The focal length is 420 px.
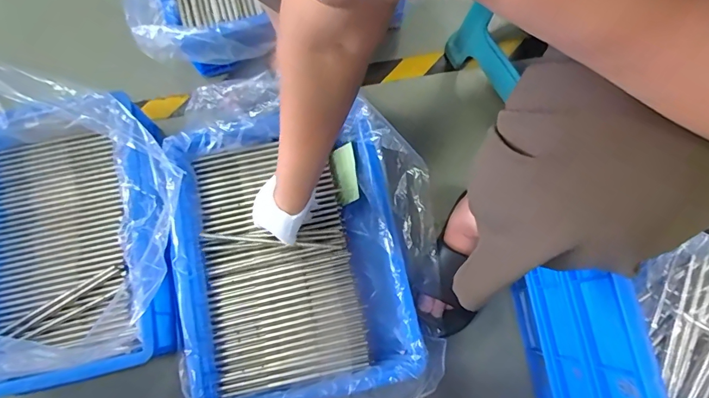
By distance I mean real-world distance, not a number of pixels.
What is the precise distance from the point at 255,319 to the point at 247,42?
429mm

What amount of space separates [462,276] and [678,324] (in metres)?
0.236

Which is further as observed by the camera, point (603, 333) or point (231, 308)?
point (231, 308)

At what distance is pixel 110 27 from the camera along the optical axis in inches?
62.81

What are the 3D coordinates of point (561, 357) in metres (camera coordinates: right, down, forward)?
(0.267, 0.204, 0.524)

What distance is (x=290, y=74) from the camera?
40.0cm

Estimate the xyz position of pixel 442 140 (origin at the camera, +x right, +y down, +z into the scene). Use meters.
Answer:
(0.163, -0.106, 0.767)

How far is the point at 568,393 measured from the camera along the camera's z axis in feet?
1.709

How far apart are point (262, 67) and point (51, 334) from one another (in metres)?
0.519

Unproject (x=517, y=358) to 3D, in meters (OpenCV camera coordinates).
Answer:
(0.262, 0.255, 0.655)

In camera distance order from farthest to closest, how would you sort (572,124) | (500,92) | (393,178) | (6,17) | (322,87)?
(6,17) → (500,92) → (393,178) → (322,87) → (572,124)

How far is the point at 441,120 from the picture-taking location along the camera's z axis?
0.776m

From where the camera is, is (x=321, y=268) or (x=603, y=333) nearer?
(x=603, y=333)

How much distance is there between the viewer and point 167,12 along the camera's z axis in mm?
700

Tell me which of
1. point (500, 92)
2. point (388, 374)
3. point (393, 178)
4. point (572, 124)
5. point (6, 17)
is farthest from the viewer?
point (6, 17)

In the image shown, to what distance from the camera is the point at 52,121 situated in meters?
0.662

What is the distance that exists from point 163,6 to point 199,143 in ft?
0.829

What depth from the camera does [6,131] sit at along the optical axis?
66.6 centimetres

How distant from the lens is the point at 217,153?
0.667 m

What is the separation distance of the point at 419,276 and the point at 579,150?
0.375m

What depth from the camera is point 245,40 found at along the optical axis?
0.676m

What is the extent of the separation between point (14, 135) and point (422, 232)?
2.125 feet

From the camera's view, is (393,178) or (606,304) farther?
(393,178)
